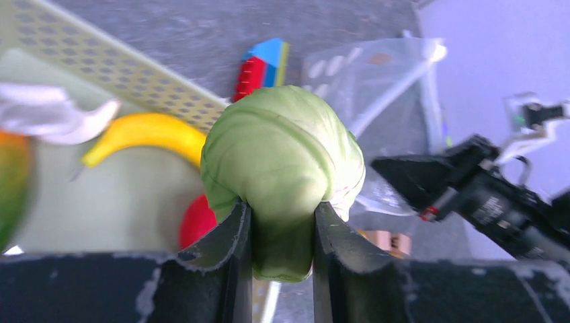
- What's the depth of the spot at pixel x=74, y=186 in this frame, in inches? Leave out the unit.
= 10
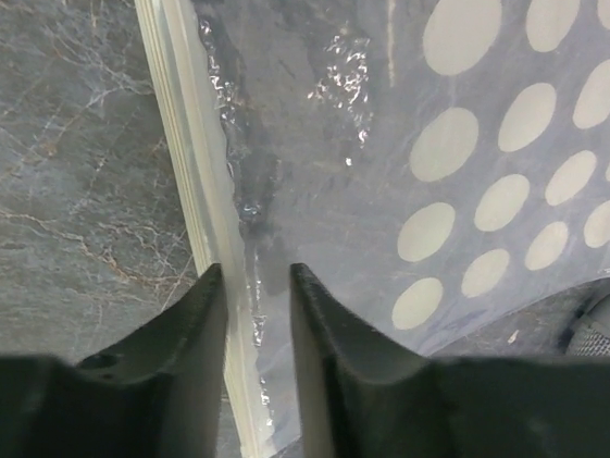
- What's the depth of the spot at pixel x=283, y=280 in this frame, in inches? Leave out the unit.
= 7
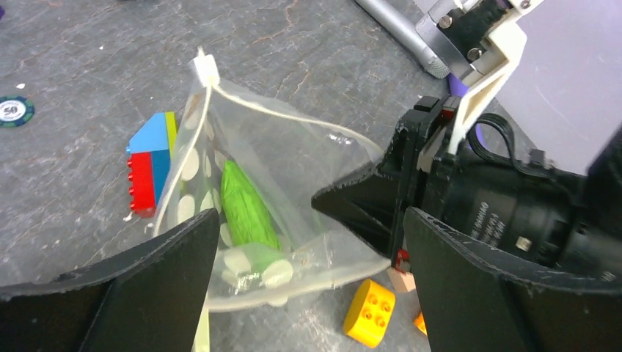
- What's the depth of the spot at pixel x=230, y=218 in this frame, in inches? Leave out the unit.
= 13
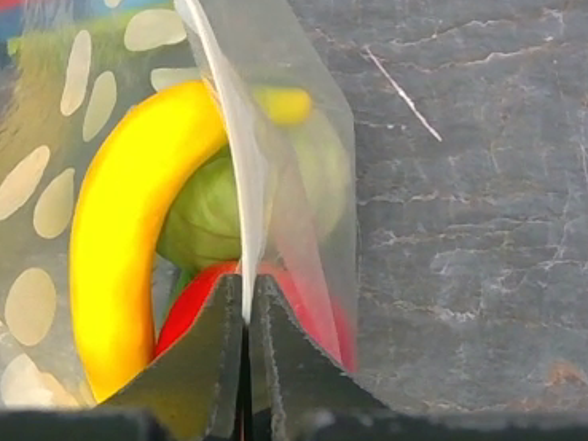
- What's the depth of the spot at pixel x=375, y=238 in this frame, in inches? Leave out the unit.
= 14
